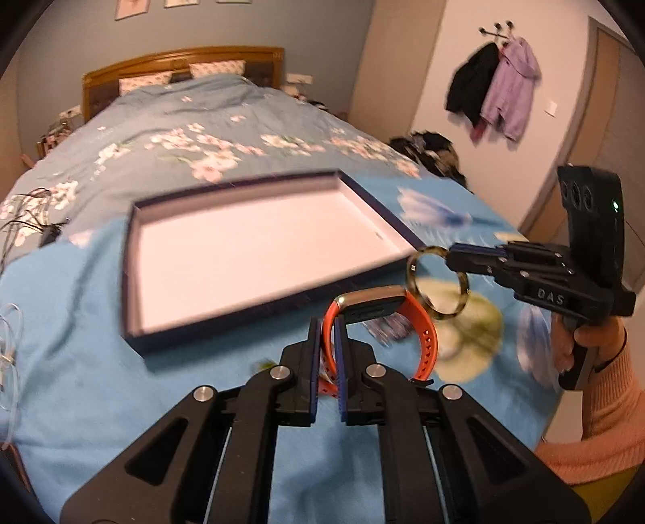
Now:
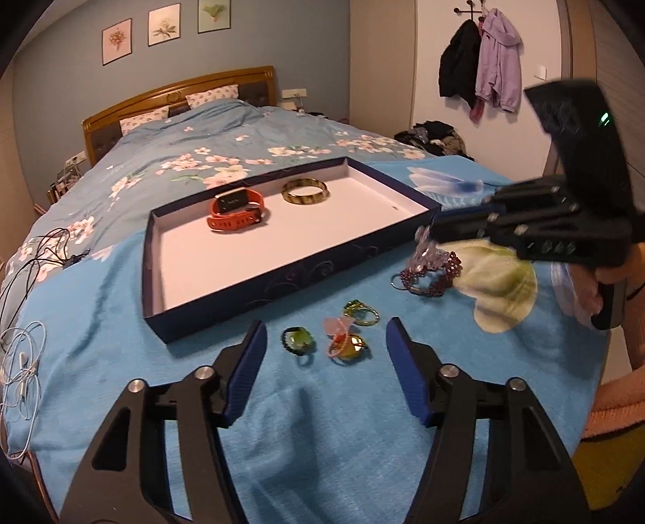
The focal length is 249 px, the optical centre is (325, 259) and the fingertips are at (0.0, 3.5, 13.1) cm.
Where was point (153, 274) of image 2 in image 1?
[131, 281]
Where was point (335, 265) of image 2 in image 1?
[311, 299]
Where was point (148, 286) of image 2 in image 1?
[126, 296]
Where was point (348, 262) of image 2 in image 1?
[322, 295]
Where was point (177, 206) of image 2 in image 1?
[160, 200]
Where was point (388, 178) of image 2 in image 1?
[376, 203]
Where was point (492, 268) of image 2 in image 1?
[462, 316]
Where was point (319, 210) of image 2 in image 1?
[303, 228]
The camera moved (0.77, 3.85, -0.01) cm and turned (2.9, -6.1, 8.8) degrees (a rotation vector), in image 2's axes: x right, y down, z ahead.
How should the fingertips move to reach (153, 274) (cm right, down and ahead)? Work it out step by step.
Match in image 1: (131, 281)
Lens distortion: too large to triangulate
Estimated depth ≈ 18.9 cm
Right of the camera ≈ -15.9 cm
Down from the camera ≈ 1.3 cm
From the fingertips = (right, down, depth) - fingertips = (-15.9, 1.3, 18.9) - (0.0, 3.5, 13.1) = (-15.9, -2.2, 5.8) cm
Between the fingers? no
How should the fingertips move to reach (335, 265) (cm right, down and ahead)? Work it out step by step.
Match in image 1: (311, 299)
Lens distortion: small
Corrected for the turn = (311, 299) rotated by (-2.9, 6.1, -8.8) degrees = (345, 312)
Parallax in y = 312 - 265 = 47 px
Pixels from centre = 312 - 259 = 53 px
Depth = (focal length * move down - pixels from centre * move ahead) / parallax = (249 * 3.85 - 53 * (-0.01)) / 47 = (958.65 - (-0.53)) / 47 = 959.18 / 47 = 20.4 cm
Right of the camera = (x - centre x) * depth / focal length = (335 - 325) * 20.4 / 249 = 0.8 cm
Down from the camera = (y - centre y) * depth / focal length = (265 - 259) * 20.4 / 249 = 0.5 cm
From the fingertips = (right, down, depth) - fingertips = (0.8, 0.5, 20.4) - (0.0, 3.5, 13.1) = (0.8, -3.0, 7.3) cm
Between the fingers? no
